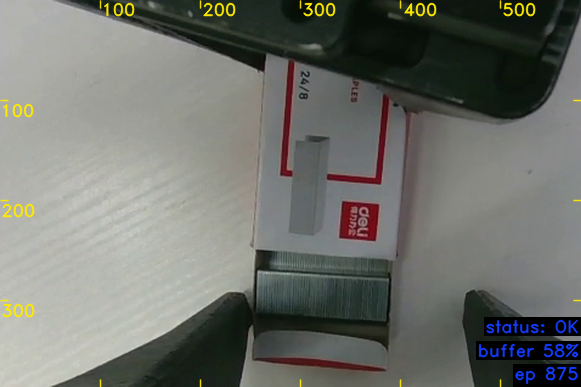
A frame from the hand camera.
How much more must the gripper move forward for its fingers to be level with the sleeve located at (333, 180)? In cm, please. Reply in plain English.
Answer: That'd be 1.8 centimeters.
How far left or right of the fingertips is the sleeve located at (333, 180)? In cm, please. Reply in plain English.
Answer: About 0.5 centimeters left, I think.
